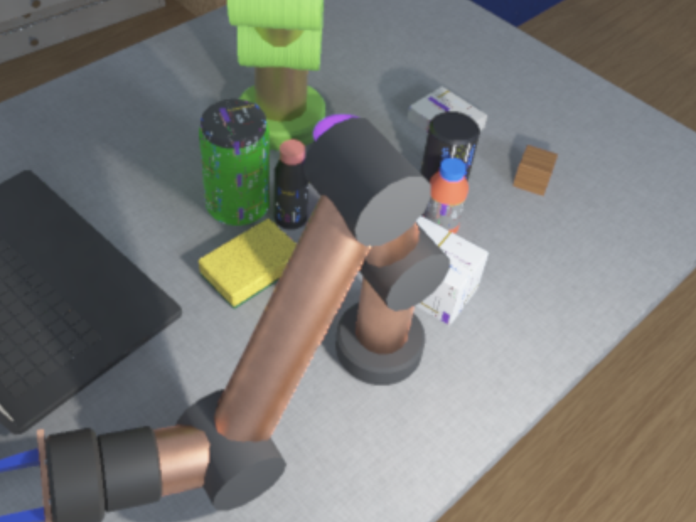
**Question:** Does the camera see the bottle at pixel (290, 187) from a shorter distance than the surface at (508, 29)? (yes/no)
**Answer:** Yes

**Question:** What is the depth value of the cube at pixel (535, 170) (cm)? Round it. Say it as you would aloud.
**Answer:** One hundred nine centimetres

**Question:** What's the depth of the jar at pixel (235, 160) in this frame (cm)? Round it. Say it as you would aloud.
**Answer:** Ninety-five centimetres

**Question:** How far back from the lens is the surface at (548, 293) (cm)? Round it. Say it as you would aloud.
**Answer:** One hundred one centimetres

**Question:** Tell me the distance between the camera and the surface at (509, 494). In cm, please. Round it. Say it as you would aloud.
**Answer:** One hundred fifty-one centimetres

